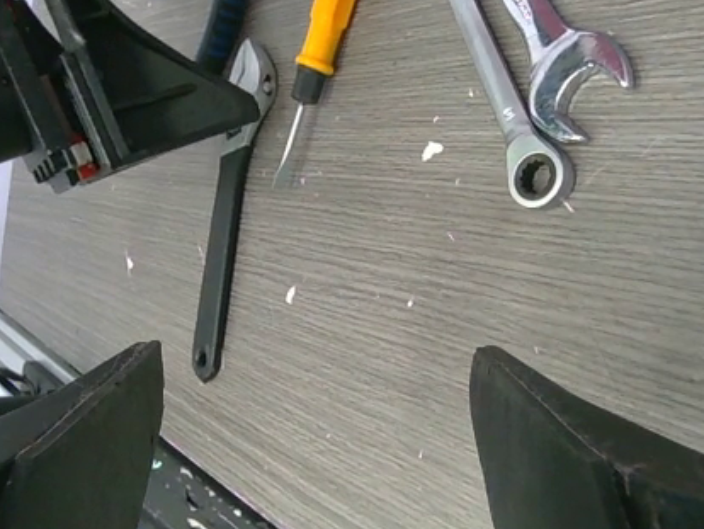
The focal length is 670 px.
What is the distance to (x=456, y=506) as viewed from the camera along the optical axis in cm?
25.3

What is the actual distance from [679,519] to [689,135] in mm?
168

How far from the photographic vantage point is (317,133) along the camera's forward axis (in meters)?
0.33

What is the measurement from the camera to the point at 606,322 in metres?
0.22

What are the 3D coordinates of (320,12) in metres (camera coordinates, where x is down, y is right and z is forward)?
(-0.116, -0.015, 0.310)

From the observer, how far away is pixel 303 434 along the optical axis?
32.1 cm

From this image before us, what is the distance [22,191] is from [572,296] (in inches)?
24.10

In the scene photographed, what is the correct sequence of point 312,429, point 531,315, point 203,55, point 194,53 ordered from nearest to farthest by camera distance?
1. point 531,315
2. point 312,429
3. point 203,55
4. point 194,53

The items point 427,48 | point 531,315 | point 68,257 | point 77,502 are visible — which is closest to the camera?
point 77,502

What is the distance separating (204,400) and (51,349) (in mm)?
262

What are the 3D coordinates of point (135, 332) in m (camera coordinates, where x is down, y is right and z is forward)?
(0.048, -0.152, 0.460)

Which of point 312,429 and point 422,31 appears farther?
point 312,429

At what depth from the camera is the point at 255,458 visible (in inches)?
13.70

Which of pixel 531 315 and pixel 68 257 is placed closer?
pixel 531 315

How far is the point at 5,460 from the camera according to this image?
0.265 ft

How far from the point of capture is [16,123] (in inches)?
11.22

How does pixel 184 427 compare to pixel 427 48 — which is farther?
pixel 184 427

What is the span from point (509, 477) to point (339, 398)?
0.19m

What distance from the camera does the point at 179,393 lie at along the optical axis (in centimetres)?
41.0

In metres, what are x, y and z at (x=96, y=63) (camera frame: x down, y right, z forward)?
(-0.086, -0.110, 0.283)

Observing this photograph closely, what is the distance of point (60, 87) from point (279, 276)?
0.14 meters

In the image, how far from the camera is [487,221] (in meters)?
0.25
